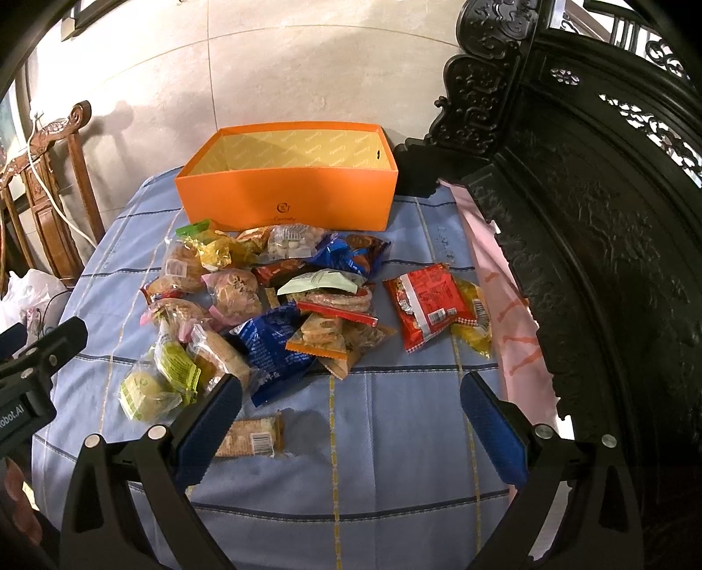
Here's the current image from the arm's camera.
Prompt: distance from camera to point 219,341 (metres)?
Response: Roughly 0.245 metres.

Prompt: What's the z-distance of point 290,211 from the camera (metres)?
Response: I'd estimate 0.383 metres.

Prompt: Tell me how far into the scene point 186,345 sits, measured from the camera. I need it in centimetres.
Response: That's 24.6 centimetres.

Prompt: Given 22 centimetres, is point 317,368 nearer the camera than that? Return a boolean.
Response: false

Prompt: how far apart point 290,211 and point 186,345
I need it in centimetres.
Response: 24.2 centimetres

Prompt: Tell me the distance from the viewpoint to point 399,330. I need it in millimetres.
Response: Point 399,330 sits about 333 millimetres away.

